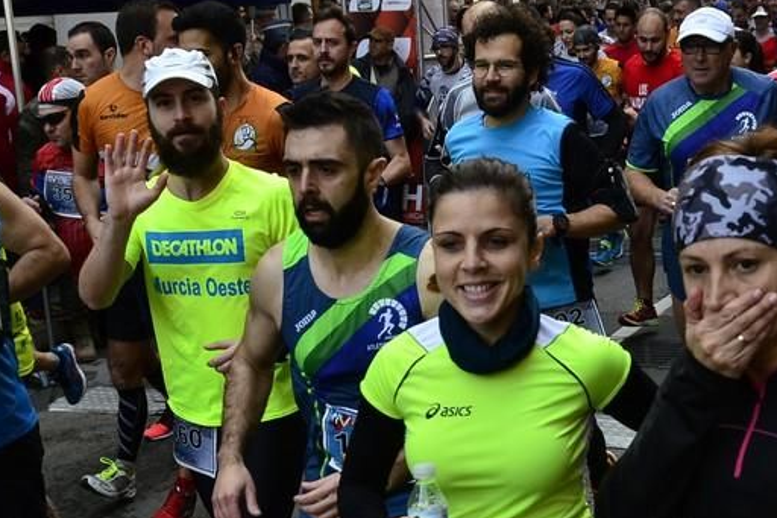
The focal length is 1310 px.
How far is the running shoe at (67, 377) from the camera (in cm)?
686.3
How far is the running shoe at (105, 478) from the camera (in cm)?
693.4
